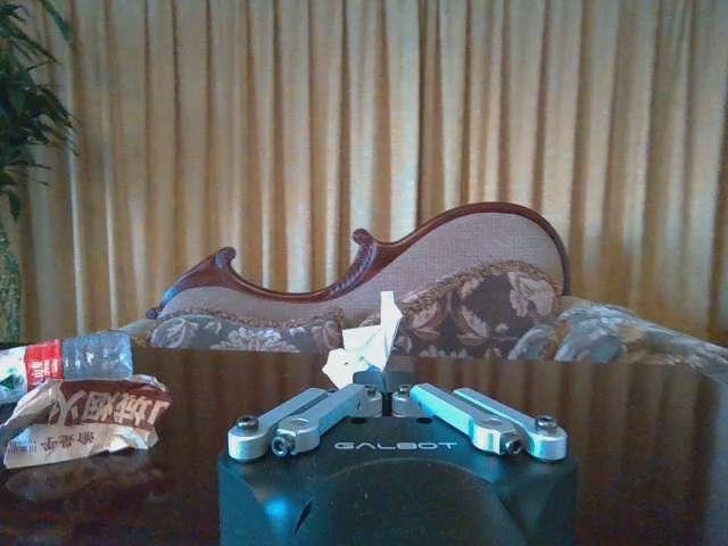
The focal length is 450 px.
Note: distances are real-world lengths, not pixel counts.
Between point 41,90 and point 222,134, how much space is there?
0.774 m

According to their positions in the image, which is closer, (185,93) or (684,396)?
(684,396)

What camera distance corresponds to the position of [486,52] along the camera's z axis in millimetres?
2205

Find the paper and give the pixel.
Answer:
[364, 342]

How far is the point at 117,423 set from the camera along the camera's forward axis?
355mm

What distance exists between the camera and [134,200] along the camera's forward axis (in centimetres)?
239.2

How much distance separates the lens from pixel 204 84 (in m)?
2.296

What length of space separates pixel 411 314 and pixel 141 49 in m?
2.009

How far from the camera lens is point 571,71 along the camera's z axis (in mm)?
2174

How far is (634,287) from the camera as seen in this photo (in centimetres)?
222.2

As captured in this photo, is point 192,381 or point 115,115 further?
point 115,115

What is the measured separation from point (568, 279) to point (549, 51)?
1.212m

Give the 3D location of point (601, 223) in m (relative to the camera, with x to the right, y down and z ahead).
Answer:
(1.220, -0.259, 2.239)

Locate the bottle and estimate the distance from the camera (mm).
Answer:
(66,358), 450 mm

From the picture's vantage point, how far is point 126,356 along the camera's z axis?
18.85 inches

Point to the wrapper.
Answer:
(80, 422)

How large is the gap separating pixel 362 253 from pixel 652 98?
1654 mm

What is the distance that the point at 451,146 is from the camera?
225.0 centimetres

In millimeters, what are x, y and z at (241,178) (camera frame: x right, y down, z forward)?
(-616, -505, 2323)
